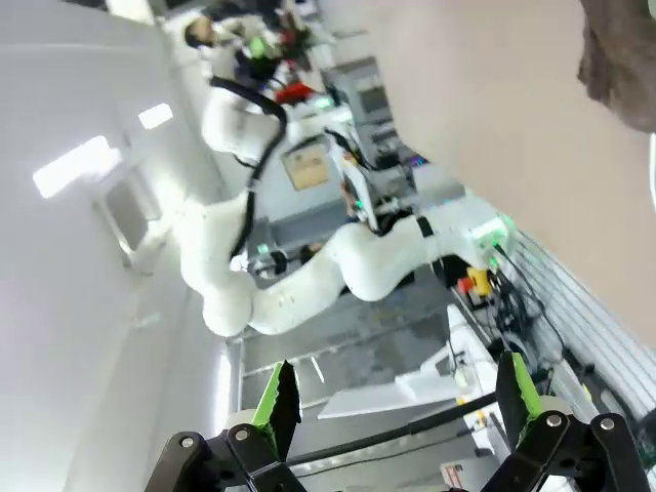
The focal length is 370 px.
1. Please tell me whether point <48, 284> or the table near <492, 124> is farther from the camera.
point <48, 284>
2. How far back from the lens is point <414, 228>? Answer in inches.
31.3
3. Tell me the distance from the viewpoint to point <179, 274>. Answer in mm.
3395
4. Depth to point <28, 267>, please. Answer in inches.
61.3
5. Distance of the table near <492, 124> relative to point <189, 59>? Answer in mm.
5812
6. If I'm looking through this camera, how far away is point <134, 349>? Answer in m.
2.330
